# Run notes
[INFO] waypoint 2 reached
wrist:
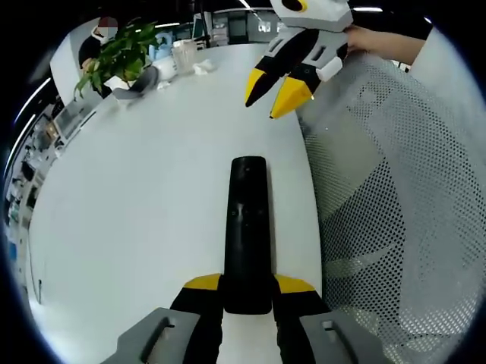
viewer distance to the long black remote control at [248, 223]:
12.2 cm
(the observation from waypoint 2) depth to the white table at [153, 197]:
16.8 cm
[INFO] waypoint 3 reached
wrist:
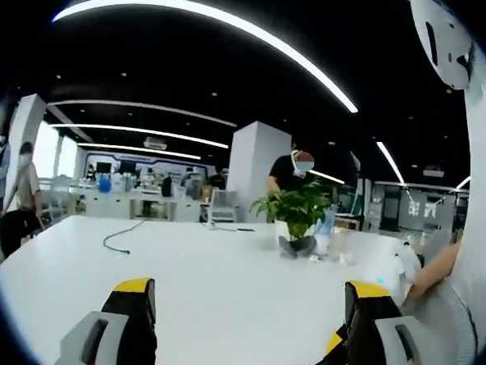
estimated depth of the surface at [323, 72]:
147.3 cm
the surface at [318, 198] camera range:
75.0 cm
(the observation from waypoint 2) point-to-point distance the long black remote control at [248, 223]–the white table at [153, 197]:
12.7 cm
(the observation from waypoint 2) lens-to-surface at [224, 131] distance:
22.0 cm
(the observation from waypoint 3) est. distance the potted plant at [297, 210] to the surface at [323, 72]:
166.0 cm
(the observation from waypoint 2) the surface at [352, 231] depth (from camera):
14.0 cm
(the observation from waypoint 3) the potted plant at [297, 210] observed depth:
72.1 cm
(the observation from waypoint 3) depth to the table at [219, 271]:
47.4 cm
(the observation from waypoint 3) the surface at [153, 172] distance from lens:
465.6 cm
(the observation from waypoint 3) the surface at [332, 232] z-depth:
63.5 cm
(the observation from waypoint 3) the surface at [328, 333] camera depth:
20.3 cm
